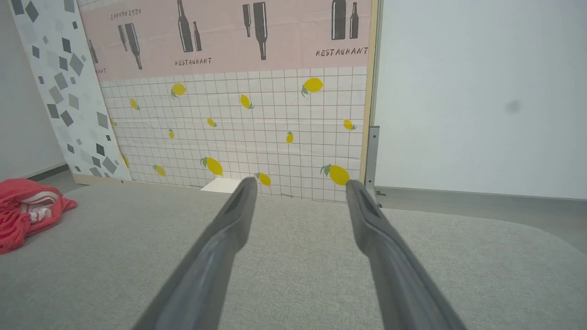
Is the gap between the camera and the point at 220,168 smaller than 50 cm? no
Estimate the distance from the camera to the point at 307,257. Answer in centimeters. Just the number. 29.8
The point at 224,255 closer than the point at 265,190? yes
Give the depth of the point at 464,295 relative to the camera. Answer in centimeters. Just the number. 23.6
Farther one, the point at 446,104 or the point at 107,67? point at 107,67
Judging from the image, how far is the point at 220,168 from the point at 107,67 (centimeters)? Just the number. 72.5
